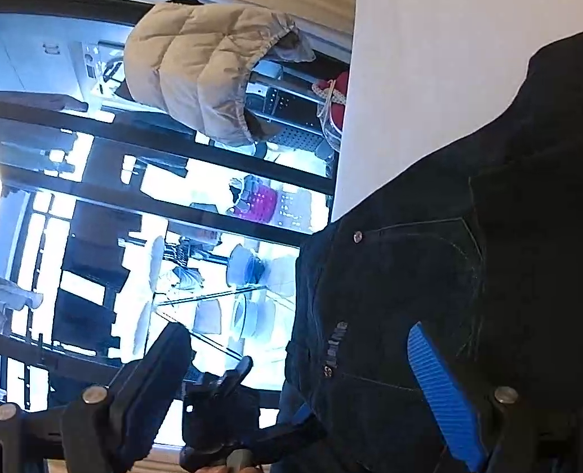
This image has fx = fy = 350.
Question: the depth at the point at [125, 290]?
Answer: 2.37 m

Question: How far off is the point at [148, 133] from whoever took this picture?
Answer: 1.27 m

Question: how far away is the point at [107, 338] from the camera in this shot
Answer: 2.22 m

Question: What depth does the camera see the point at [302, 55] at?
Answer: 1.15 m

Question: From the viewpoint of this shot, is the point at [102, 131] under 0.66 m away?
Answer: no

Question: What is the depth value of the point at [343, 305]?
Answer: 0.29 m

